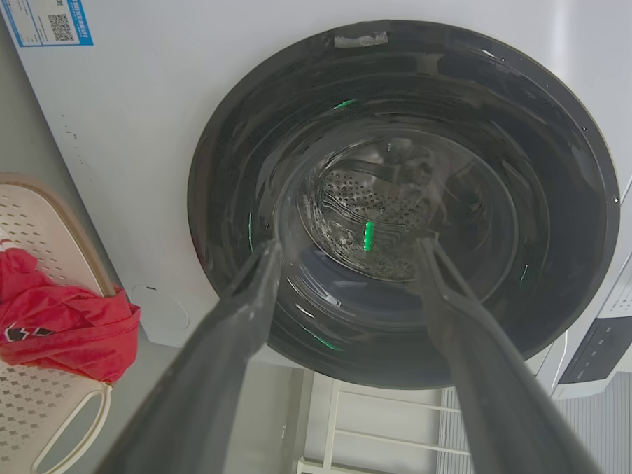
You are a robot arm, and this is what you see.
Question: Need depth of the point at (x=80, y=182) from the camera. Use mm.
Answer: About 533 mm

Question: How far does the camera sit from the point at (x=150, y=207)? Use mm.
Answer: About 518 mm

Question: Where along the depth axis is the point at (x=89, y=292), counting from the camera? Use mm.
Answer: About 444 mm

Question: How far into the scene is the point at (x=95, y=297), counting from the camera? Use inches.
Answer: About 17.5 in

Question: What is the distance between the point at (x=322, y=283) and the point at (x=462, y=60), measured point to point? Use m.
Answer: About 0.346 m

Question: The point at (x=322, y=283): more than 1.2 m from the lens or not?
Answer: No

